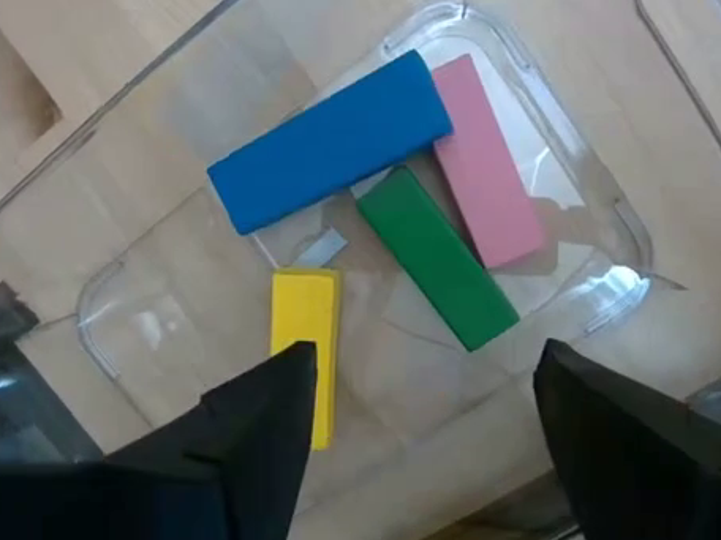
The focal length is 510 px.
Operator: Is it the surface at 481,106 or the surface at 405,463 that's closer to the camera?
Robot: The surface at 481,106.
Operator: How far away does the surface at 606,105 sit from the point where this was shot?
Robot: ~0.196 m.
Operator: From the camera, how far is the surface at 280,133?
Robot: ~0.189 m.
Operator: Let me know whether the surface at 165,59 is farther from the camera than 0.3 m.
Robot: No.
